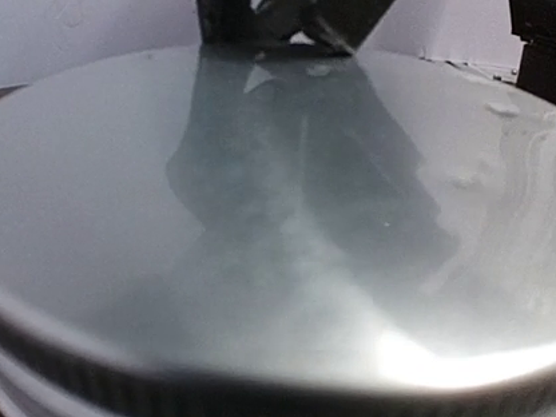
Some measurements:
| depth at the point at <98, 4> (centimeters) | 48.4 |
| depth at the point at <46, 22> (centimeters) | 48.2 |
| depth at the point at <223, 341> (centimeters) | 2.8 |
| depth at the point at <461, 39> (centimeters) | 56.8 |
